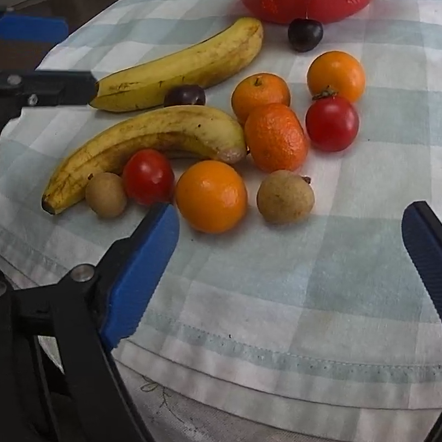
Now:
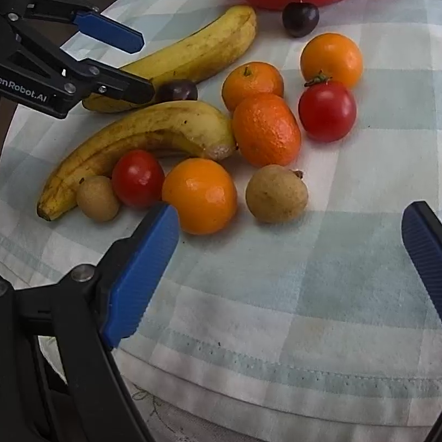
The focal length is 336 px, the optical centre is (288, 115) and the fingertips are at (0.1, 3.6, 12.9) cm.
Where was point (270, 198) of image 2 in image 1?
[282, 200]
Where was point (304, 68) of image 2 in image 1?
[311, 82]
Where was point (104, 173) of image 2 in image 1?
[113, 170]
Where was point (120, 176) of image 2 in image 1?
[132, 173]
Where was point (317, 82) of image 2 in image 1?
[325, 96]
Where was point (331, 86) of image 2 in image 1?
[337, 101]
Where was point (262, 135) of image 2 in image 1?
[275, 142]
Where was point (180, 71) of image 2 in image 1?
[189, 77]
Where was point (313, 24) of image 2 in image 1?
[317, 40]
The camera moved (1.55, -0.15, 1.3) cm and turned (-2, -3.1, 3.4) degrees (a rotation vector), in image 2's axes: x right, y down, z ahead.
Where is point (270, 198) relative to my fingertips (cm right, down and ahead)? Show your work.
Match in image 1: (282, 200)
Lens distortion: small
Without the rotation = (282, 200) rotated by (2, 3.1, -3.4) degrees = (305, 187)
Parallax in x = 305 - 270 = 35 px
Pixels from centre = 305 - 288 = 17 px
Depth = (focal length · move right - pixels from centre · move ahead) / parallax = (336 · 1.55 - 17 · 1.3) / 35 = (520.8 - 22.1) / 35 = 498.7 / 35 = 14.2 cm
Right of the camera = (x - centre x) · depth / focal length = (270 - 288) · 14.2 / 336 = -0.8 cm
Down from the camera = (y - centre y) · depth / focal length = (198 - 115) · 14.2 / 336 = 3.5 cm
Offset = (right, down, depth) - fingertips = (-0.8, 3.5, 14.2) - (0.1, 3.6, 12.9) = (-0.9, -0.1, 1.3) cm
Is that point where the fingertips would close? maybe
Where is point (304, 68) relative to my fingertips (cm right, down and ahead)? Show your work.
Match in image 1: (311, 82)
Lens distortion: small
Without the rotation = (311, 82) rotated by (2, 3.1, -3.4) degrees = (327, 68)
Parallax in x = 327 - 304 = 23 px
Pixels from centre = 327 - 288 = 39 px
Depth = (focal length · move right - pixels from centre · move ahead) / parallax = (336 · 1.55 - 39 · 1.3) / 23 = (520.8 - 50.7) / 23 = 470.1 / 23 = 20.4 cm
Right of the camera = (x - centre x) · depth / focal length = (304 - 288) · 20.4 / 336 = 1.0 cm
Down from the camera = (y - centre y) · depth / focal length = (68 - 115) · 20.4 / 336 = -2.9 cm
Offset = (right, down, depth) - fingertips = (1.0, -2.9, 20.4) - (0.1, 3.6, 12.9) = (0.9, -6.5, 7.5) cm
Is that point where the fingertips would close? no
